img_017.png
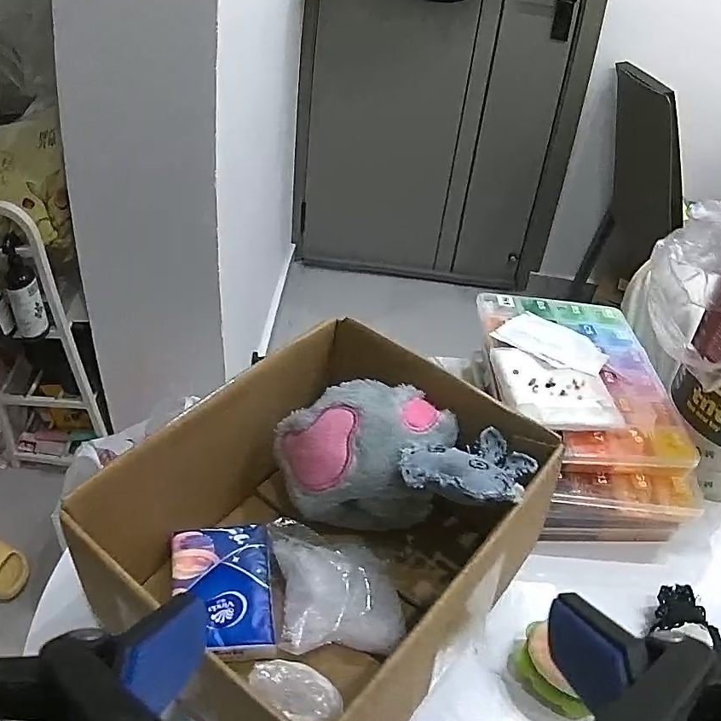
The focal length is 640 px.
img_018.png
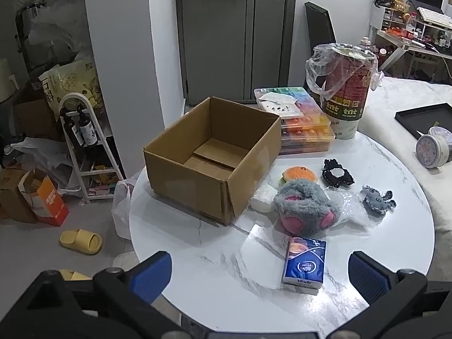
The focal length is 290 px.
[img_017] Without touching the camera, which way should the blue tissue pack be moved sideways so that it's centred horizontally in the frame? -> right
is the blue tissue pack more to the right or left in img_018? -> right
